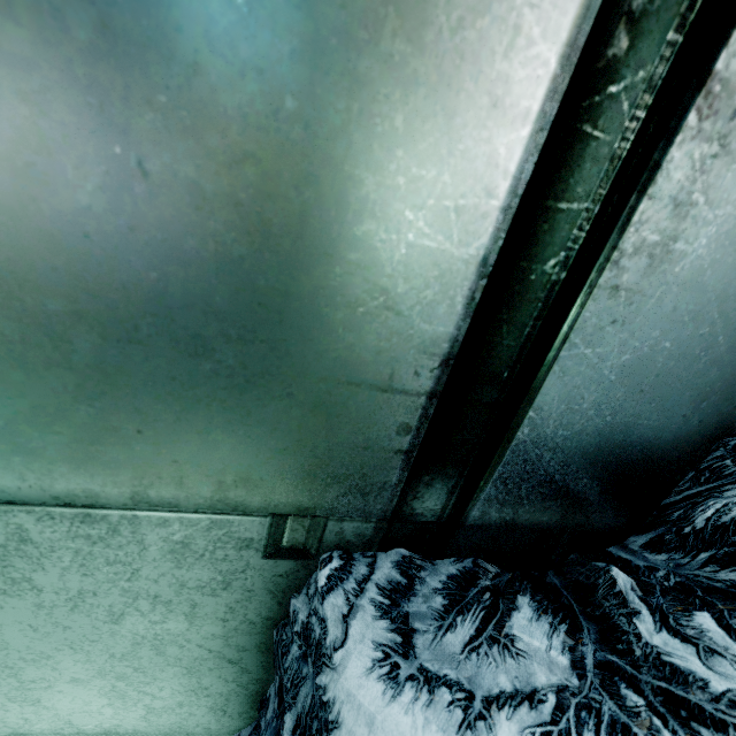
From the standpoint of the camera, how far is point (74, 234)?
558 millimetres

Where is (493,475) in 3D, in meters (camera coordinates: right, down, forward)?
(0.33, 0.28, 0.96)

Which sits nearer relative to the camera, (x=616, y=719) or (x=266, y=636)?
(x=616, y=719)

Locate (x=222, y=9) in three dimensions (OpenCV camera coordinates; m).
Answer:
(-0.19, -0.46, 0.47)

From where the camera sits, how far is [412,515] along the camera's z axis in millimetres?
989

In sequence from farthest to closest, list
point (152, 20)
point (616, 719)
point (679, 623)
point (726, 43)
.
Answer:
1. point (679, 623)
2. point (616, 719)
3. point (726, 43)
4. point (152, 20)

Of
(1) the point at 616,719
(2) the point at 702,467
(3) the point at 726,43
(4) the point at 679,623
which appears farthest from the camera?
(2) the point at 702,467

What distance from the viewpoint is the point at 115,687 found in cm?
112

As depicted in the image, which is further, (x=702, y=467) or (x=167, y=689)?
(x=167, y=689)

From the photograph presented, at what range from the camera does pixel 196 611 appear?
3.35 feet

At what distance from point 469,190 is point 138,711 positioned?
1.80 m

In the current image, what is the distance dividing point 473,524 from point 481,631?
0.25 metres

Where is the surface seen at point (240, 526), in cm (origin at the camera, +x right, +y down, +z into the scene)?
(-31, 39, 90)

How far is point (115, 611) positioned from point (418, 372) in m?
1.01

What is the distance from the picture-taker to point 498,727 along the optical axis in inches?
27.3

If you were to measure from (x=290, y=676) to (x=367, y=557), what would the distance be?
39cm

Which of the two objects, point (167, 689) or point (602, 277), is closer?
point (602, 277)

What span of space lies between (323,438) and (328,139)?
568mm

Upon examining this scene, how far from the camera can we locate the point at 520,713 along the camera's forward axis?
0.71 meters

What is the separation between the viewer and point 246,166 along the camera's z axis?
55 cm

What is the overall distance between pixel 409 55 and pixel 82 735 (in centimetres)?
207

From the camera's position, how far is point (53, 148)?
51 centimetres

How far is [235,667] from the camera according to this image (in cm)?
119
